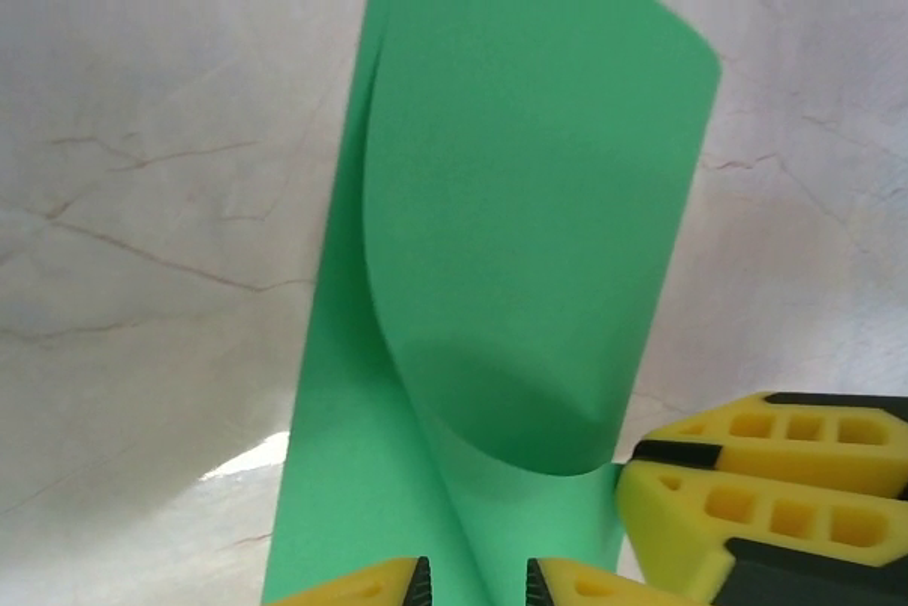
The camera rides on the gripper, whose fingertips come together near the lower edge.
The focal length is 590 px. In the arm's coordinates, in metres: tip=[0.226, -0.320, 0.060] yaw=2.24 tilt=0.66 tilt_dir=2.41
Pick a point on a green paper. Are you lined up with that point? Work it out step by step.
Green paper: at (523, 136)
Where the gripper would land, going straight down: (354, 477)
Gap right in the picture ≈ 0.043 m
Gap up in the picture ≈ 0.067 m
Picture right, in the arm's axes = (cos(yaw), sin(yaw)) = (cos(2.24), sin(2.24)) = (-0.620, 0.784)
Picture up, in the arm's axes = (-sin(yaw), cos(yaw)) = (-0.784, -0.620)
Move = gap right · picture right + gap up · picture up = 0.043 · (-0.620, 0.784) + 0.067 · (-0.784, -0.620) = (-0.079, -0.008) m
Target = tip + move = (0.226, -0.320) + (-0.079, -0.008) = (0.147, -0.328) m
Distance to move = √((-0.079)² + (-0.008)²) = 0.079 m
Lined up (within 0.02 m)? 0.079 ≥ 0.02, so no
